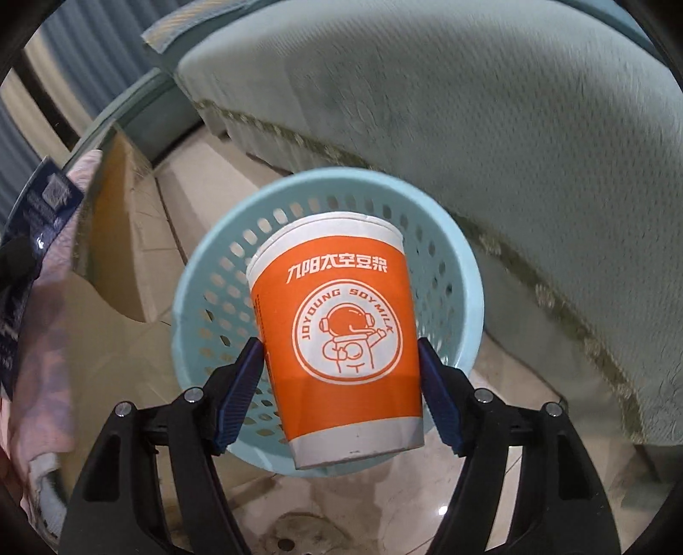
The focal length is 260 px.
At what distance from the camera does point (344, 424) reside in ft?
0.268

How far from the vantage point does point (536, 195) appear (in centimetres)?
14.8

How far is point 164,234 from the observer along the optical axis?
1.655ft

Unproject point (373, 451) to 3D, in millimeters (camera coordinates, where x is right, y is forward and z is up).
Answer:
(12, 78, -61)

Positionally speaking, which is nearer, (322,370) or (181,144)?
(322,370)

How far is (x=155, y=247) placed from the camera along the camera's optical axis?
40.8cm

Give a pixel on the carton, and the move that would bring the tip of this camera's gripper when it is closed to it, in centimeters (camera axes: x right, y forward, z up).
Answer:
[116,249], offset (-33.3, 15.2, 7.9)

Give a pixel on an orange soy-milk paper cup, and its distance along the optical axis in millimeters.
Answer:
(338,337), 94 millimeters

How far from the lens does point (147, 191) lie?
57.7 cm

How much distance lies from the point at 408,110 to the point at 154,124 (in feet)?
4.178

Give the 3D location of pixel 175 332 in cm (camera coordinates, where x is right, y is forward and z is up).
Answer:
(-15.2, 20.3, -5.0)

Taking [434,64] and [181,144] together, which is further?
[181,144]

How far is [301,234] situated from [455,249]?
0.423 feet

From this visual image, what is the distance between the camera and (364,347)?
0.305 ft

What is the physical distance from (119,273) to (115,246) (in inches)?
2.75

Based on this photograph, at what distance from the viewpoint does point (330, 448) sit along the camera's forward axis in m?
0.079

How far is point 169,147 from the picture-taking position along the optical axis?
990mm

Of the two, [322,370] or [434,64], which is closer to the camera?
[322,370]

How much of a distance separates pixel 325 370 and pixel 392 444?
3.8 centimetres

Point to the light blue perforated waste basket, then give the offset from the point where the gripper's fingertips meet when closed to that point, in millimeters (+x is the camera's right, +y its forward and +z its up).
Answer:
(214, 273), offset (-131, 119, 42)
